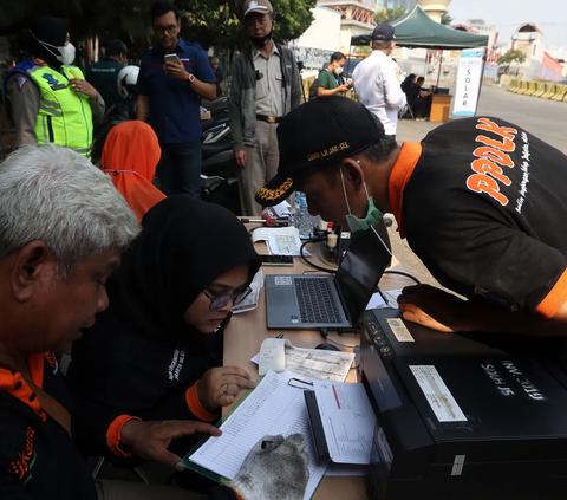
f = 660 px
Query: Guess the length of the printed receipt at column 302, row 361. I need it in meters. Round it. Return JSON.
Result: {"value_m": 0.2}
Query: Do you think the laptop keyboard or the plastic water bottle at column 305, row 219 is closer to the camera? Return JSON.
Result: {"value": "laptop keyboard"}
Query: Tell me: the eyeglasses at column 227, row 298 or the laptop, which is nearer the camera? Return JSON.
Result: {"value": "eyeglasses"}
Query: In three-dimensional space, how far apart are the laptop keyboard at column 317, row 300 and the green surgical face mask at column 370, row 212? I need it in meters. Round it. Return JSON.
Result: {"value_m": 0.4}
